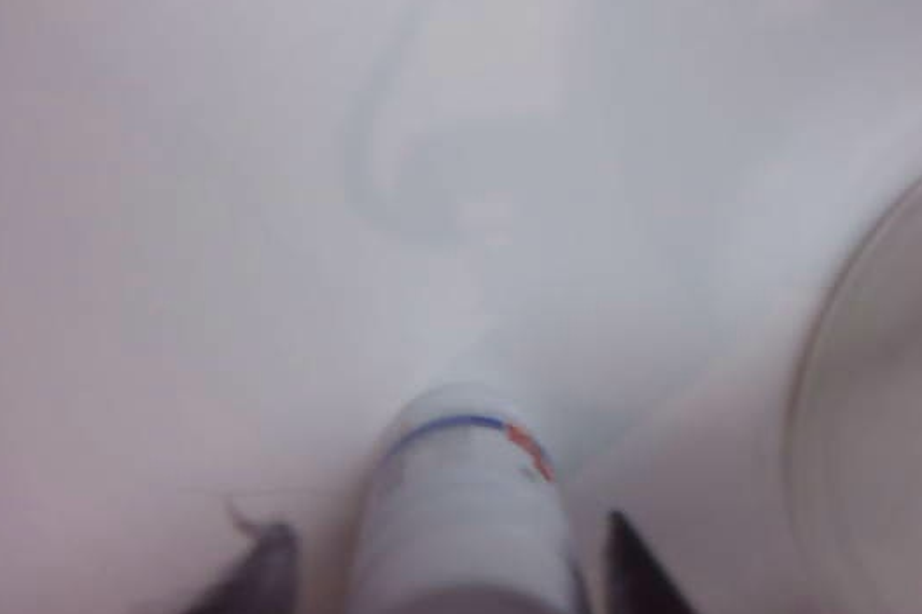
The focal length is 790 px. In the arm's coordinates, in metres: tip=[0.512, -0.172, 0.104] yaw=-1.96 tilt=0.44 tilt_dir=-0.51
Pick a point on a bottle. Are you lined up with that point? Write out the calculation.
Bottle: pixel (469, 502)
Spot straight below the gripper: (449, 550)
Gap right in the picture ≈ 0.002 m
Gap up in the picture ≈ 0.003 m
Picture right, in the arm's axes = (cos(yaw), sin(yaw)) = (cos(-1.96), sin(-1.96)) = (-0.379, -0.925)
Picture up, in the arm's axes = (-sin(yaw), cos(yaw)) = (0.925, -0.379)
Move = gap right * picture right + gap up * picture up = 0.002 * (-0.379, -0.925) + 0.003 * (0.925, -0.379) = (0.002, -0.003) m
Goal = tip + move = (0.512, -0.172) + (0.002, -0.003) = (0.514, -0.175) m
Distance to move = sqrt(0.002^2 + (-0.003)^2) = 0.004 m
Lined up (within 0.02 m)? 0.004 < 0.02, so yes
